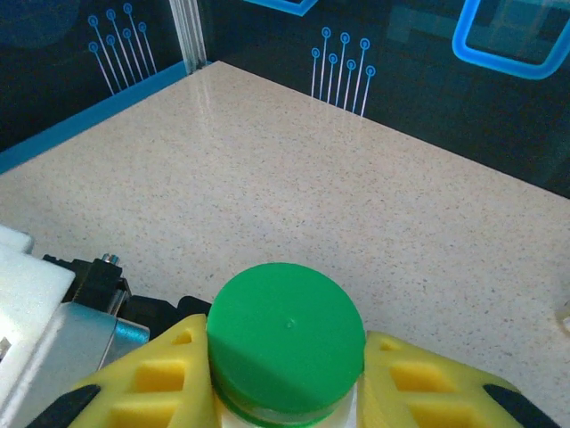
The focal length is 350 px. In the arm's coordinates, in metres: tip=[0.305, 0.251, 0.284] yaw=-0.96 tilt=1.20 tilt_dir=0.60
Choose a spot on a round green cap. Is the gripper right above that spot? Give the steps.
Round green cap: pixel (286, 334)
Spot straight below the gripper: (291, 347)
Gap right in the image ≈ -0.001 m
Gap up in the image ≈ -0.004 m
Image right, in the arm's axes = (cos(yaw), sin(yaw)) = (cos(-0.96), sin(-0.96)) = (0.574, -0.819)
Image up, in the arm's axes = (-sin(yaw), cos(yaw)) = (0.819, 0.574)
Move = gap right × image right + gap up × image up = -0.001 × (0.574, -0.819) + (-0.004) × (0.819, 0.574) = (-0.004, -0.001) m
Target = tip + move = (0.305, 0.251) + (-0.004, -0.001) = (0.301, 0.250) m
Distance to move = √((-0.004)² + (-0.001)²) = 0.004 m
Lined up (within 0.02 m)? 0.004 < 0.02, so yes
